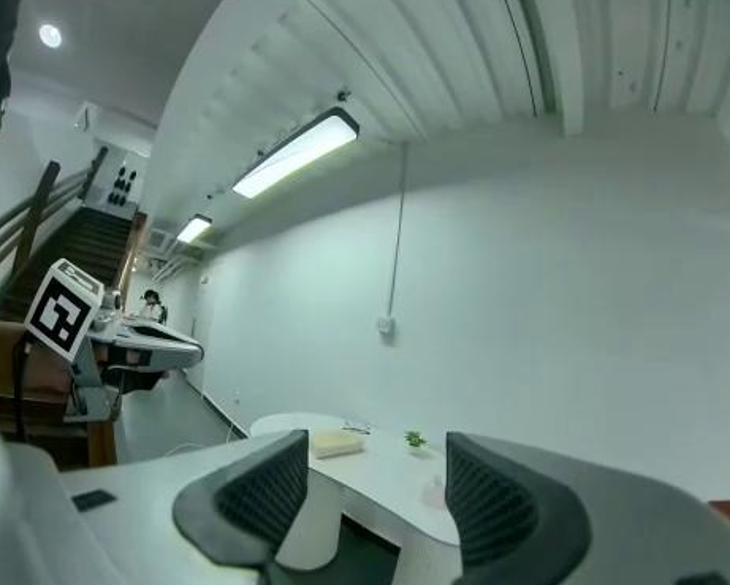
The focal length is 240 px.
Prompt: Distance between the surface at (534, 347) and the surface at (319, 140) please
I need it in millimeters.
Response: about 1473 millimetres

Prompt: between the surface at (534, 347) and the surface at (263, 260) which is further from camera
Response: the surface at (263, 260)

Prompt: Tell me if the surface at (480, 298) is farther away than the surface at (347, 455). Return a boolean.
Response: true

Prompt: Farther one, the surface at (471, 498) or the surface at (216, 333)?
Response: the surface at (216, 333)

Prompt: I'm wondering how far the surface at (263, 260) is from the surface at (471, 498). I need it in millimeters.
Response: about 2682 millimetres

Prompt: Is the surface at (319, 140) more distant from the camera than 700 millimetres? Return a boolean.
Response: true

